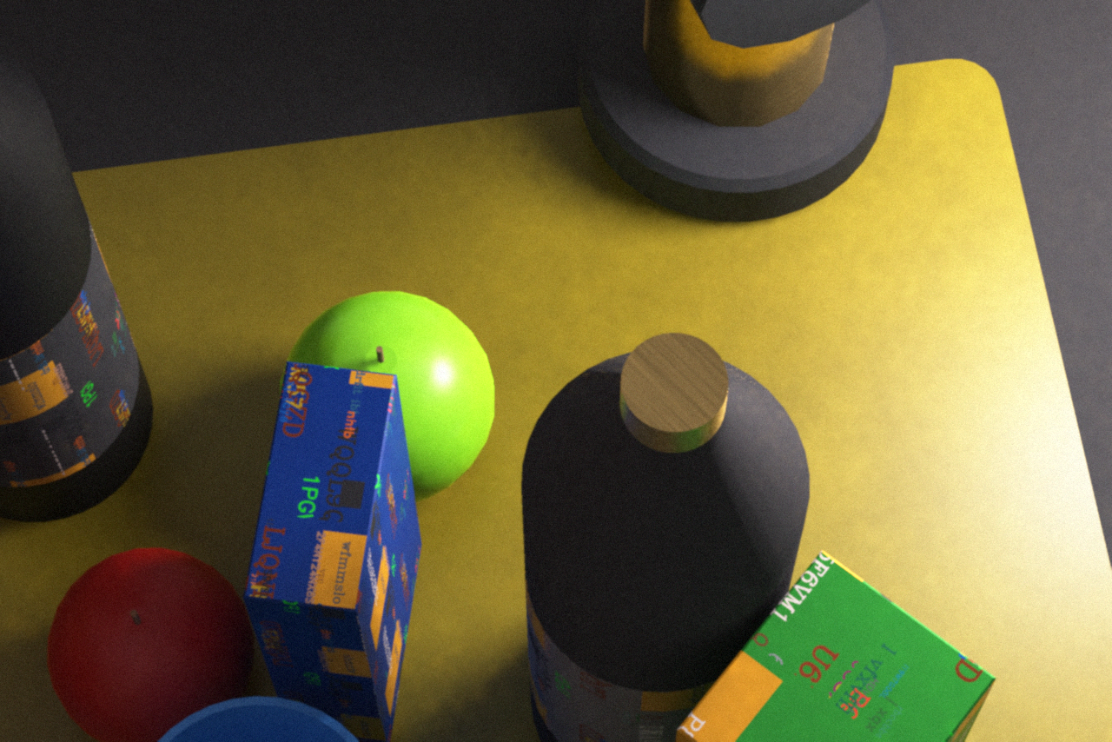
<question>Camera-to-box at pixel (336,547) range, in centimetres? A rough figure will do.</question>
<answer>From the lens, the box at pixel (336,547) is about 90 cm away.</answer>
<question>Estimate the camera's range to the bottle at pixel (653,537). In centimetres, please. A rough figure will do.</question>
<answer>In this image, the depth of the bottle at pixel (653,537) is roughly 80 cm.</answer>
<question>What is the distance between the box at pixel (336,547) and the bottle at pixel (653,537), measured point to point, in centimetres? A rough figure will do.</question>
<answer>Taking depth into account, the box at pixel (336,547) and the bottle at pixel (653,537) are 14 cm apart.</answer>
<question>Say how far point (31,408) is from point (736,133). In centimetres, please. A rough figure will do.</question>
<answer>Point (736,133) lies at a distance from point (31,408) of about 31 cm.</answer>
<question>Is the camera closer to point (846,717) than to point (31,408)? (yes/no)</question>
<answer>yes</answer>
